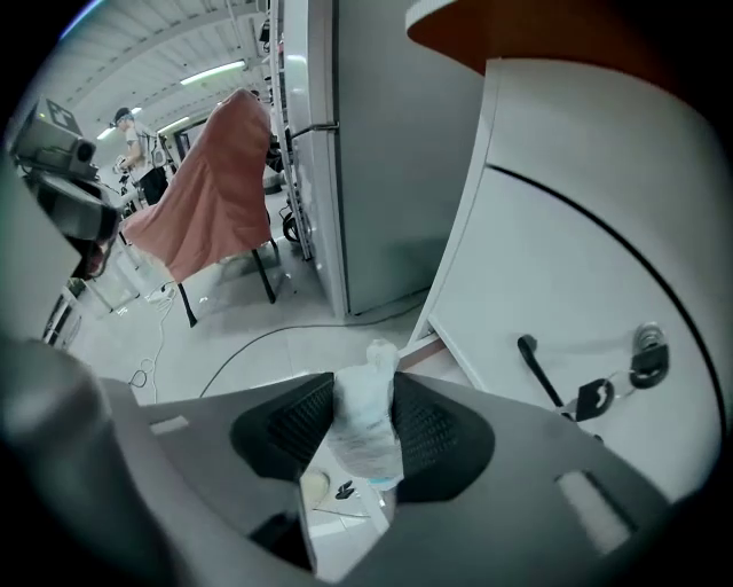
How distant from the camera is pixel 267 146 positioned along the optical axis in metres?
0.58

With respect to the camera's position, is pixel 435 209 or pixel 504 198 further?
pixel 435 209

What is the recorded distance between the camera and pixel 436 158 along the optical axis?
421 millimetres

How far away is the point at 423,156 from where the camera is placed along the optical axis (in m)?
0.40

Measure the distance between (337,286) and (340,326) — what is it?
257 mm

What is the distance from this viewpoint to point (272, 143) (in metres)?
0.64

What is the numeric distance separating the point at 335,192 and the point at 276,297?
72.4 centimetres

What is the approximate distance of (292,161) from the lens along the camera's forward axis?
712 millimetres

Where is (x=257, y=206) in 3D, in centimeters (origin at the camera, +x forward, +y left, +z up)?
(66.3, 47.4, 37.0)

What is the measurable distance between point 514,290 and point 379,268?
54.0cm

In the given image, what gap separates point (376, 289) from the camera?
72.2 cm

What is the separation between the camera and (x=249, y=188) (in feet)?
1.87

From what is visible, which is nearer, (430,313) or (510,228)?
(510,228)

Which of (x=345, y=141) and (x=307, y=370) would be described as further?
(x=307, y=370)

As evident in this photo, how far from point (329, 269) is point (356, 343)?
353 millimetres

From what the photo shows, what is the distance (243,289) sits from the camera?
94.9 cm

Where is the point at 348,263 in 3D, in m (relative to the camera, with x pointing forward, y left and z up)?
(0.554, 0.047, 0.086)
